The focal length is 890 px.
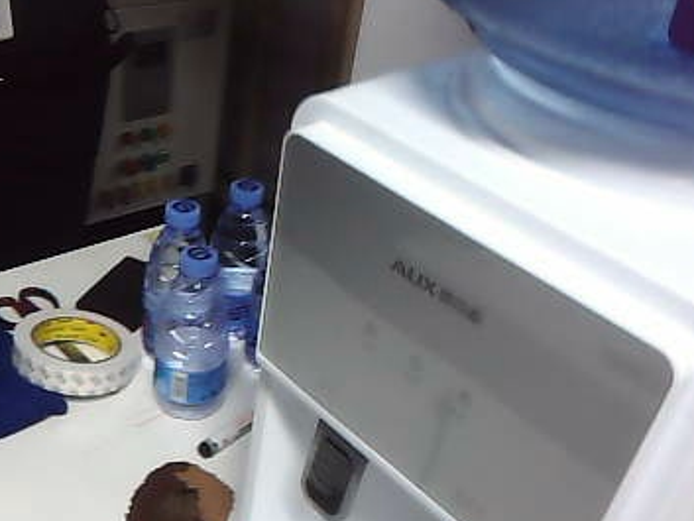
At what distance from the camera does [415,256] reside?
41.8 cm

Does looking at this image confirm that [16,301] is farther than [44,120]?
No

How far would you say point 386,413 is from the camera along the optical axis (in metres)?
0.471

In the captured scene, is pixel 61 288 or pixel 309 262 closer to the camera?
pixel 309 262

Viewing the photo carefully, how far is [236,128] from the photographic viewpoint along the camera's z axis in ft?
8.195

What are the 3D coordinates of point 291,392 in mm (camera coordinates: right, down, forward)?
(-35, 85, 572)

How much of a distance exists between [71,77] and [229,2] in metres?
1.066

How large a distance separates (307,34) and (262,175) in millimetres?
433

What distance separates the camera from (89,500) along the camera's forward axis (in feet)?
2.283

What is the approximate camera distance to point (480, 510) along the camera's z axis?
1.455ft

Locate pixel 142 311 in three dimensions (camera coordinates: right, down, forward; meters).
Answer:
(-0.208, 0.052, 0.894)

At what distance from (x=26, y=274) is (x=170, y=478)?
0.336 metres

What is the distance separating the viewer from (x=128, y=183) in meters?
2.257

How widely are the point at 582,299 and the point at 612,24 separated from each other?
10.2cm

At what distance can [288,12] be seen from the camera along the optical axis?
2316 millimetres

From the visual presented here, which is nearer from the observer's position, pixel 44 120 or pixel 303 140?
pixel 303 140

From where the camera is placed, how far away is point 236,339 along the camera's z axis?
89.2cm

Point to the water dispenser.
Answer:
(470, 364)
